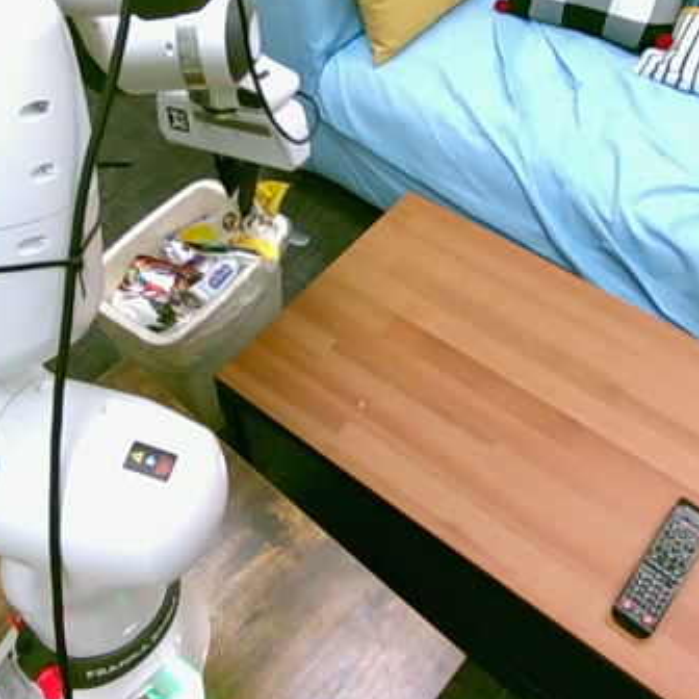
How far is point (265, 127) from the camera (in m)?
0.942
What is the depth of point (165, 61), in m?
0.795
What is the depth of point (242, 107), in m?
0.918
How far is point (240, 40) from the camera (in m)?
0.797
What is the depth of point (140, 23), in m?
0.788
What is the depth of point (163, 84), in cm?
81.6
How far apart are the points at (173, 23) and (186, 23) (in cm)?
1.2
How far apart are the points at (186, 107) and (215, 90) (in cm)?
8.9
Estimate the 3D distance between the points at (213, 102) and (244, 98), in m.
0.041
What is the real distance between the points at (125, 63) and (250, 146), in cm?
21.2
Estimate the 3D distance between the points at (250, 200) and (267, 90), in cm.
18.9
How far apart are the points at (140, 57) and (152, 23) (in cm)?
3.4
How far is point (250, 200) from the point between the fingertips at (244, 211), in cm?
2.2
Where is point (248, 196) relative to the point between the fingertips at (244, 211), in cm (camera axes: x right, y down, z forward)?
0.8, -1.8, -2.5
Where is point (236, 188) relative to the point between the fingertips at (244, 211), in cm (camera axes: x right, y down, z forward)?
-0.7, -2.8, -2.8
